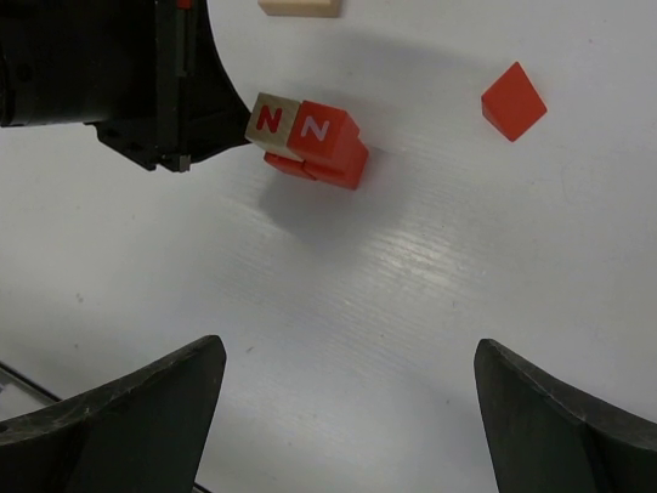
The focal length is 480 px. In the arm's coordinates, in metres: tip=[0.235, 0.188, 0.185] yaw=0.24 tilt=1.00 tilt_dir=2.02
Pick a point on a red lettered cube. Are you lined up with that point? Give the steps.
Red lettered cube: at (347, 179)
Where the gripper would land if it went straight down: (436, 341)
Error right in the image ≈ -0.053 m
Error up in the image ≈ 0.105 m
Image right, in the arm's axes = (cos(yaw), sin(yaw)) = (cos(0.24), sin(0.24)) = (0.971, 0.238)
Image up, in the arm's axes = (-sin(yaw), cos(yaw)) = (-0.238, 0.971)
Move = error right × image right + error up × image up = -0.053 × (0.971, 0.238) + 0.105 × (-0.238, 0.971) = (-0.076, 0.089) m
New position = tip + move = (0.235, 0.188) + (-0.076, 0.089) = (0.159, 0.277) m
Length of the move = √((-0.076)² + 0.089²) = 0.117 m
Lined up (within 0.02 m)? 0.117 ≥ 0.02, so no
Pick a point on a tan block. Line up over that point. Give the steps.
Tan block: at (272, 120)
Where the gripper would land if it went straight down: (436, 341)
Error right in the image ≈ -0.086 m
Error up in the image ≈ 0.131 m
Image right, in the arm's axes = (cos(yaw), sin(yaw)) = (cos(0.24), sin(0.24)) = (0.971, 0.238)
Image up, in the arm's axes = (-sin(yaw), cos(yaw)) = (-0.238, 0.971)
Move = error right × image right + error up × image up = -0.086 × (0.971, 0.238) + 0.131 × (-0.238, 0.971) = (-0.115, 0.107) m
New position = tip + move = (0.235, 0.188) + (-0.115, 0.107) = (0.120, 0.295) m
Length of the move = √((-0.115)² + 0.107²) = 0.157 m
Lined up before moving (within 0.02 m)? 0.157 ≥ 0.02, so no
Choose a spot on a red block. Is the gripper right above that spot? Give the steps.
Red block: at (513, 106)
Where the gripper would land if it went straight down: (436, 341)
Error right in the image ≈ 0.051 m
Error up in the image ≈ 0.144 m
Image right, in the arm's axes = (cos(yaw), sin(yaw)) = (cos(0.24), sin(0.24)) = (0.971, 0.238)
Image up, in the arm's axes = (-sin(yaw), cos(yaw)) = (-0.238, 0.971)
Move = error right × image right + error up × image up = 0.051 × (0.971, 0.238) + 0.144 × (-0.238, 0.971) = (0.015, 0.152) m
New position = tip + move = (0.235, 0.188) + (0.015, 0.152) = (0.250, 0.340) m
Length of the move = √(0.015² + 0.152²) = 0.153 m
Lined up (within 0.02 m)? 0.153 ≥ 0.02, so no
